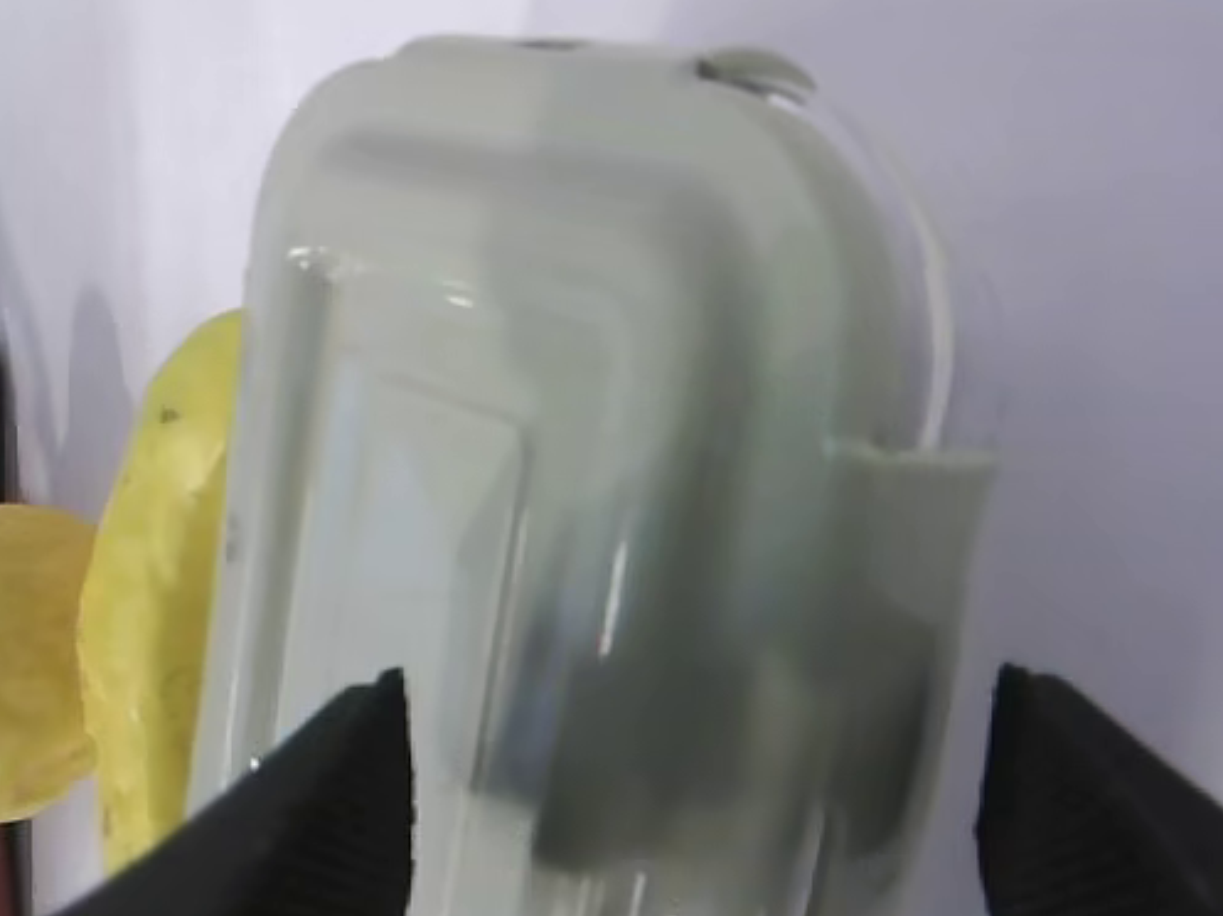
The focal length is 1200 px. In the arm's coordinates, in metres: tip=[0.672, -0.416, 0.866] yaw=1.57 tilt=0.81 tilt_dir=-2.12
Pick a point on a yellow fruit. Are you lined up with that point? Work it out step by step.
Yellow fruit: at (1, 747)
Spot straight below the gripper: (692, 751)
Error right in the image ≈ -0.215 m
Error up in the image ≈ -0.036 m
Image right, in the arm's axes = (cos(yaw), sin(yaw)) = (cos(1.57), sin(1.57)) = (0.001, 1.000)
Image up, in the arm's axes = (-sin(yaw), cos(yaw)) = (-1.000, 0.001)
Move = error right · image right + error up · image up = -0.215 · (0.001, 1.000) + (-0.036) · (-1.000, 0.001) = (0.036, -0.215) m
Target = tip + move = (0.672, -0.416) + (0.036, -0.215) = (0.708, -0.631) m
Distance to move = √(0.036² + (-0.215)²) = 0.218 m
Lined up (within 0.02 m)? 0.218 ≥ 0.02, so no
